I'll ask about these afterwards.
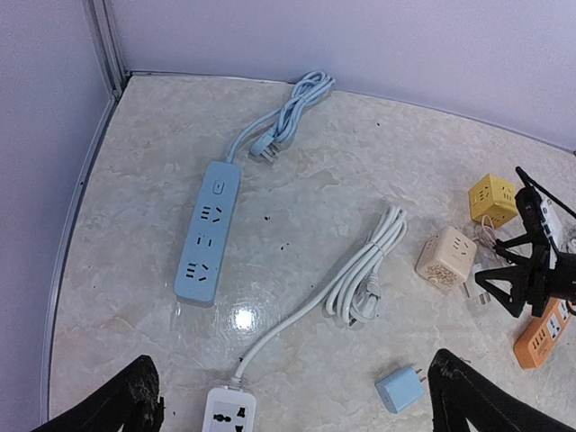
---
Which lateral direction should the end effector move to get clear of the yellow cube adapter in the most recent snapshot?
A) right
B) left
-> B)
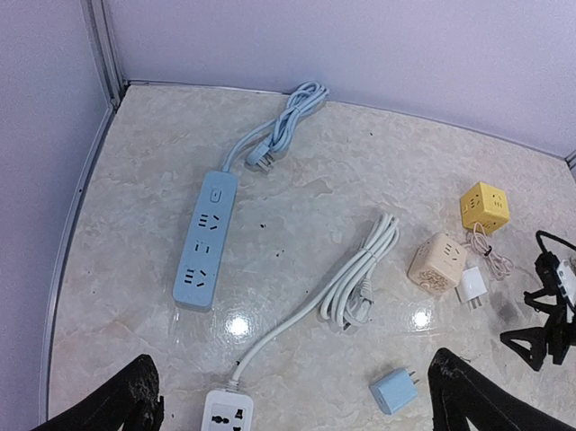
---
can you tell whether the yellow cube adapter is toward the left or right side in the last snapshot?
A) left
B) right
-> B)
